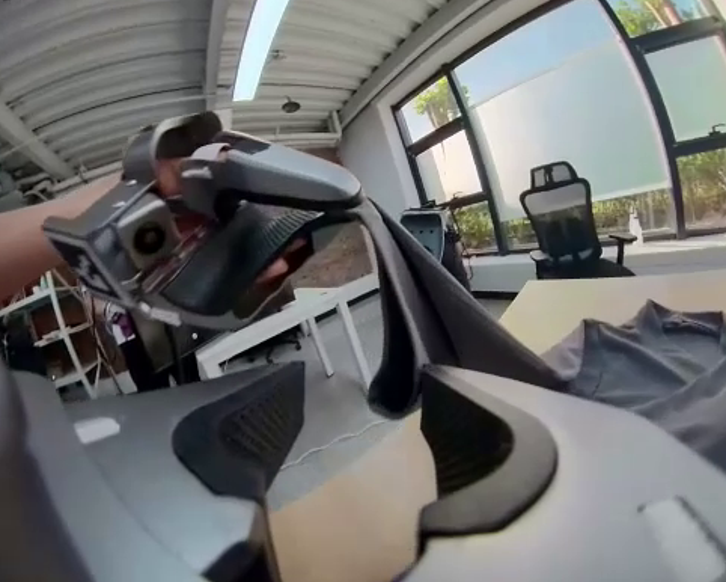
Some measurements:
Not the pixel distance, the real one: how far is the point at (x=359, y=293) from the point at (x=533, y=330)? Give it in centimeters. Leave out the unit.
317.3
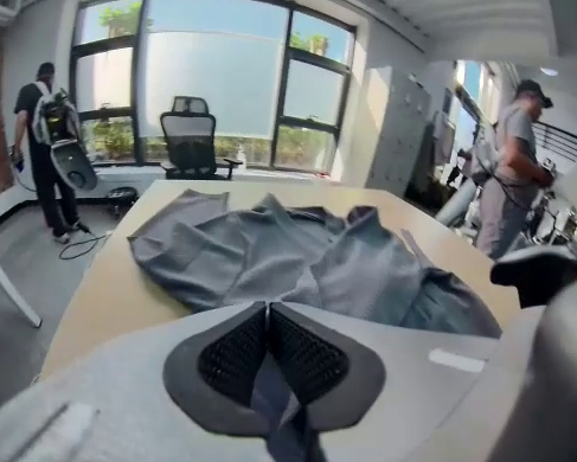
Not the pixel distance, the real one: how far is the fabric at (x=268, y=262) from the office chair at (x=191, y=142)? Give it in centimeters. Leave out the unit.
153.9
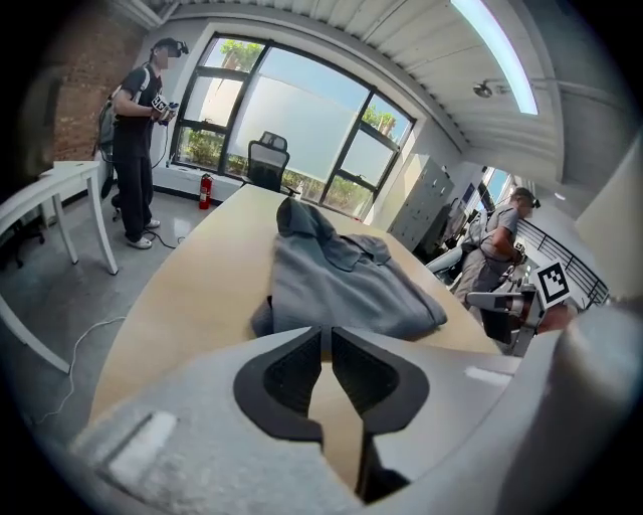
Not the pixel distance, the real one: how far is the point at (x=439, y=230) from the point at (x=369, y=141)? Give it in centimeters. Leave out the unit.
218.1
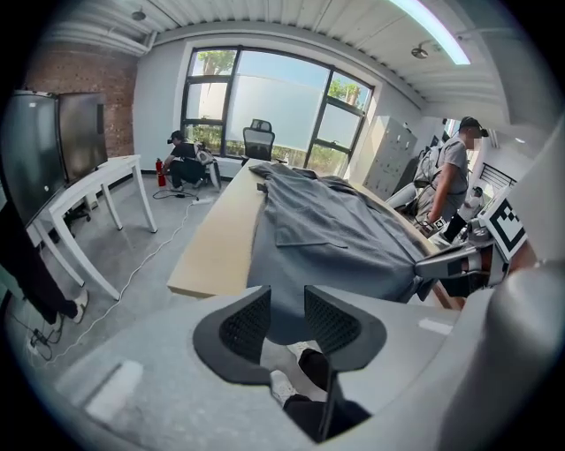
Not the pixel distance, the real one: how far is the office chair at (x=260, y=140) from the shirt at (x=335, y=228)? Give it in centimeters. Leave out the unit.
196.8
